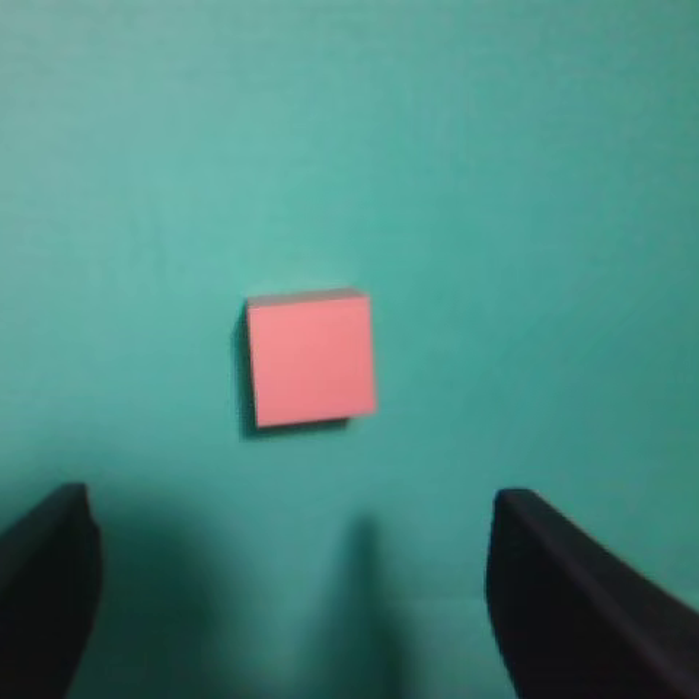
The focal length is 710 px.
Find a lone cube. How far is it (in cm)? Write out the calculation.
Location: (312, 358)
Opposite edges: (246, 363), (372, 357)
Size in the image = sqrt((372 - 246)^2 + (363 - 357)^2) = 126 px
Physical size: about 3.3 cm
Depth = focal length * physical size / size in the image = 710 * 3.3 / 126 = 18.6 cm
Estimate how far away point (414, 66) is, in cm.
20.5
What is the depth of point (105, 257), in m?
0.203
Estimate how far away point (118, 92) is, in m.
0.198
